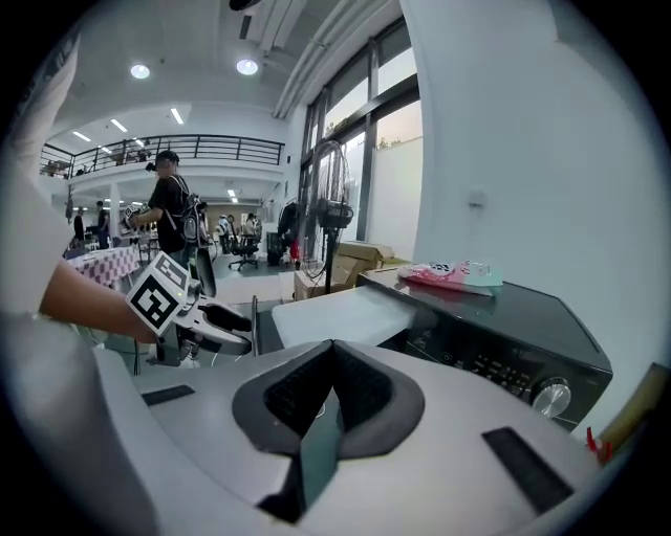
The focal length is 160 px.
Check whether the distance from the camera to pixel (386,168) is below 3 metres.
yes
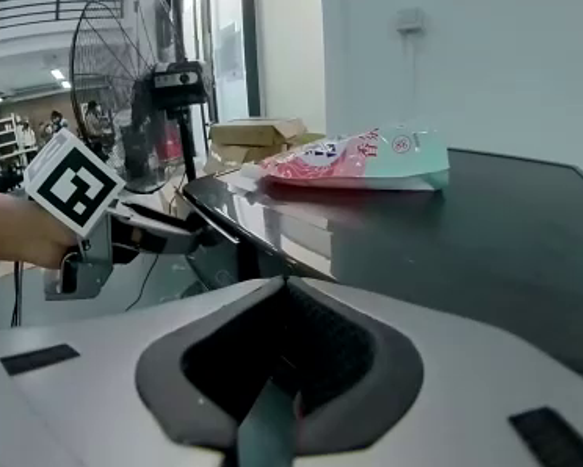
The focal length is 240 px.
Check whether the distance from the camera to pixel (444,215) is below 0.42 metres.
yes
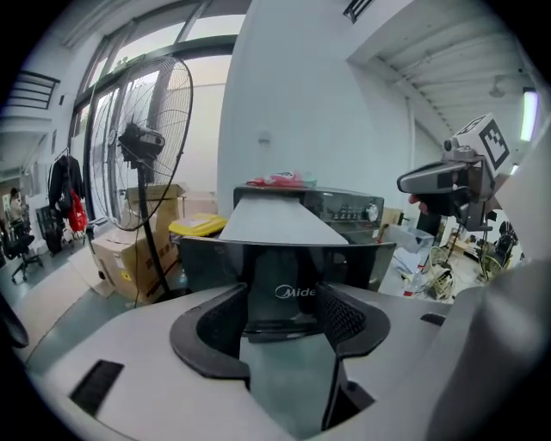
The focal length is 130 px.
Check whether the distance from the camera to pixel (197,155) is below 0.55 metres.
no
